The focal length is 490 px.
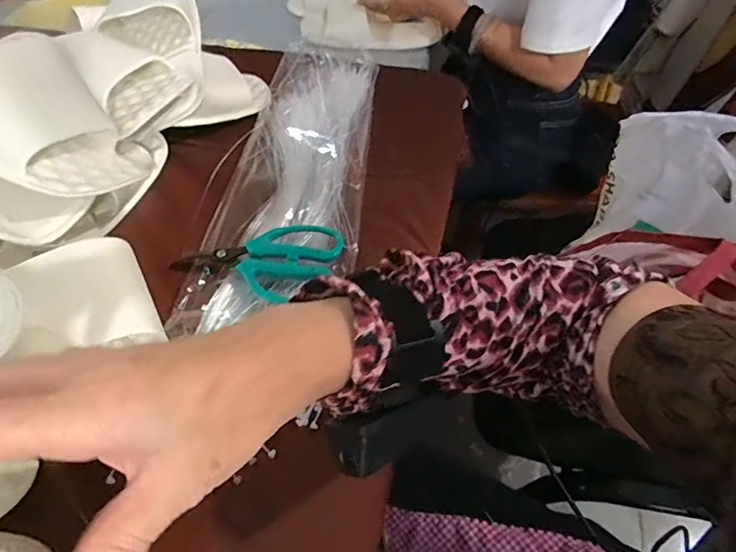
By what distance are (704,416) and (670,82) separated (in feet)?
3.897

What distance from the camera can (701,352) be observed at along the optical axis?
0.744 feet

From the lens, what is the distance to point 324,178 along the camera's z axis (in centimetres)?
48.6

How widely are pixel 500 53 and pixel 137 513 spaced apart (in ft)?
2.582

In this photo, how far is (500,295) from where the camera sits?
0.883 feet

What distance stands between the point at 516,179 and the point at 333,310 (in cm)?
81.9

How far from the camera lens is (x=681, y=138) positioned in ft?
2.177

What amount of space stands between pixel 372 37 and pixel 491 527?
2.760ft

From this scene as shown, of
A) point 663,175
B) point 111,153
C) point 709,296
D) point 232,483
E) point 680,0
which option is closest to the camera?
point 232,483

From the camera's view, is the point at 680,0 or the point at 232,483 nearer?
the point at 232,483

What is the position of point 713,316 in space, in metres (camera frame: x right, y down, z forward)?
(0.173, 0.020, 0.243)

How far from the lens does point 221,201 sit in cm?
48.0

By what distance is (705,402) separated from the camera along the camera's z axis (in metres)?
0.216

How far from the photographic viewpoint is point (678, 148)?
66.6 centimetres

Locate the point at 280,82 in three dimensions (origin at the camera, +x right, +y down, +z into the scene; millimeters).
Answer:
(-111, -245, 616)

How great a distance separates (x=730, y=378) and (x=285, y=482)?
0.821 feet

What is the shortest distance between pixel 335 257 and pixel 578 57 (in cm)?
54.2

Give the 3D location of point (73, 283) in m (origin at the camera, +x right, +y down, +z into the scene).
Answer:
(-0.202, 0.005, 0.334)

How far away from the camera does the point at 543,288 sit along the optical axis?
277 mm

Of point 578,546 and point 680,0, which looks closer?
point 578,546

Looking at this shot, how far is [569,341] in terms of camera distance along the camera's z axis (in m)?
0.278

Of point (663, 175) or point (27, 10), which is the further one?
point (27, 10)

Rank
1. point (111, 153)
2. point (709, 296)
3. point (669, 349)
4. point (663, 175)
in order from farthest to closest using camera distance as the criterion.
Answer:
1. point (663, 175)
2. point (709, 296)
3. point (111, 153)
4. point (669, 349)
